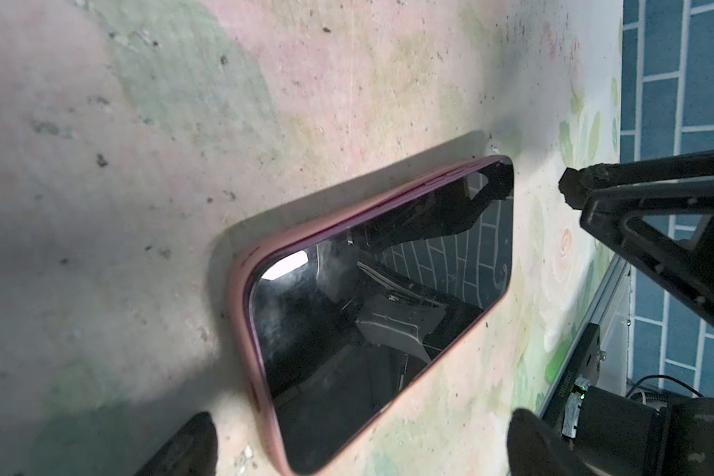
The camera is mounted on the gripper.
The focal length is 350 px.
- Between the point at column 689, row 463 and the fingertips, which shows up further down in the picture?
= The point at column 689, row 463.
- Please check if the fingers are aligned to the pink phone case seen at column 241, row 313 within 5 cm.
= Yes.
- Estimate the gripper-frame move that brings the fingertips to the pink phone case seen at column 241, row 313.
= Left: 3.1 cm, up: 2.4 cm, forward: 1.4 cm.
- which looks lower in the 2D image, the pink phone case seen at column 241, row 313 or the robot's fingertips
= The robot's fingertips.
